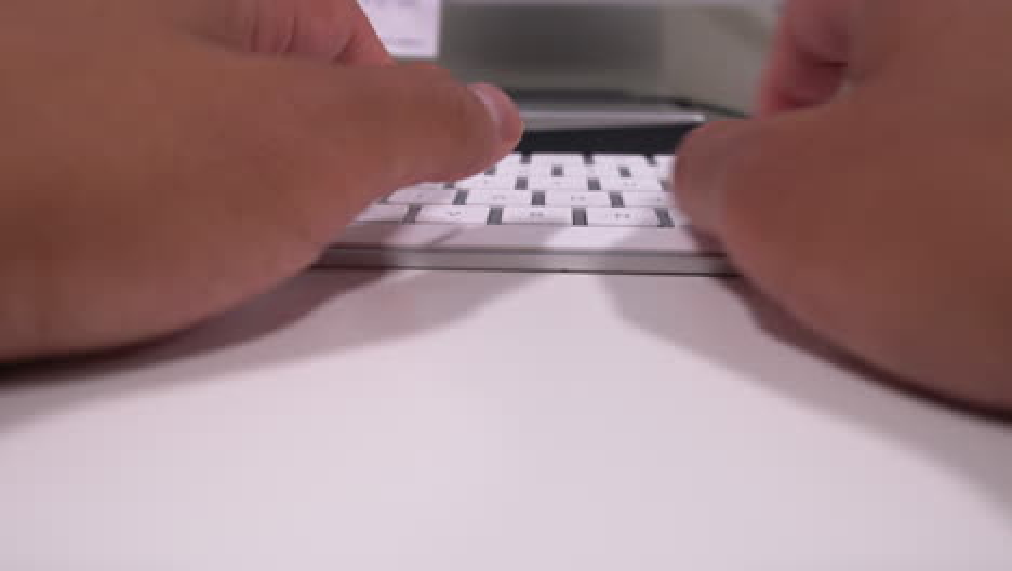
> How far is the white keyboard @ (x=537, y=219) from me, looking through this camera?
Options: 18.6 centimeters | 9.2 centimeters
18.6 centimeters
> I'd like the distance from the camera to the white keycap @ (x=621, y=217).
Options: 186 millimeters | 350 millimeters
186 millimeters
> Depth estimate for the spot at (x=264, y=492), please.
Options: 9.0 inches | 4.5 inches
4.5 inches
